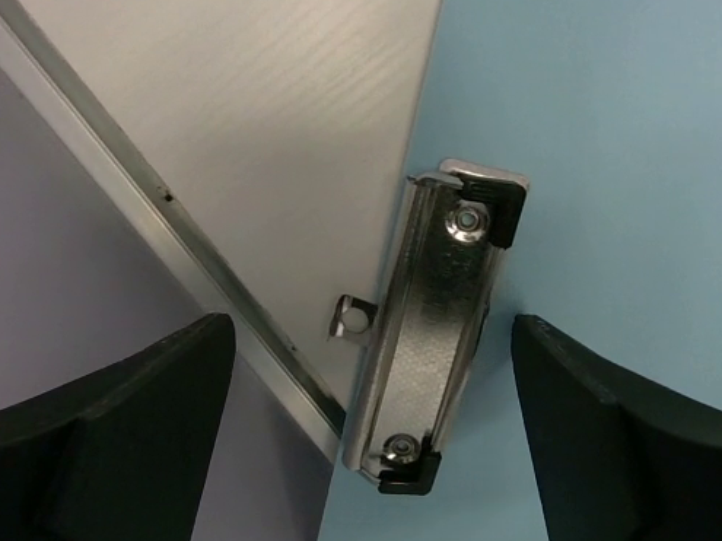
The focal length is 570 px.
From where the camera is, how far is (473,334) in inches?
5.55

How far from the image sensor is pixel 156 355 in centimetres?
11.5

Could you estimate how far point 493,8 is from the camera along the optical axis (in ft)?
0.390

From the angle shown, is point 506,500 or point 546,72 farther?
point 506,500

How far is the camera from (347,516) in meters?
0.181

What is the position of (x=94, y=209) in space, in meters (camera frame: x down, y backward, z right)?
(-0.016, -0.150, -0.069)

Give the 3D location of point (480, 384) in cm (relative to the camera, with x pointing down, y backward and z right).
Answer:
(3.1, -15.6, 3.3)

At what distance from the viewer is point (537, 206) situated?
0.135 m

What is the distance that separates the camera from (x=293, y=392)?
0.166 metres

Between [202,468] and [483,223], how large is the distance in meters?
0.084

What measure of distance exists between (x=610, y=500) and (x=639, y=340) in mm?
75

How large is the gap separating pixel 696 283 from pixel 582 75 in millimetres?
60

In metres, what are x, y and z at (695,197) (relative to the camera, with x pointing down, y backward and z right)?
(-0.017, -0.129, 0.079)

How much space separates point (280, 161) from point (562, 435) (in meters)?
0.087

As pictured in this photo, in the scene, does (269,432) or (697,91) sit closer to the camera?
(697,91)

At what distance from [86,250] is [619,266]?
13.9 centimetres

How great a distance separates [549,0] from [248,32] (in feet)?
0.215

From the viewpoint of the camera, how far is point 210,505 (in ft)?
0.577

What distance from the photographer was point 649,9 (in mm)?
115

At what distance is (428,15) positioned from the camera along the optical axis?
0.121m

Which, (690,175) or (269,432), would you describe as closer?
(690,175)

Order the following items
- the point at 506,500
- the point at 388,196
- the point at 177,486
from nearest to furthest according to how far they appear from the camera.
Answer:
the point at 177,486
the point at 388,196
the point at 506,500

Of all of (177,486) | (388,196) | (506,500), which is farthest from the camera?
(506,500)
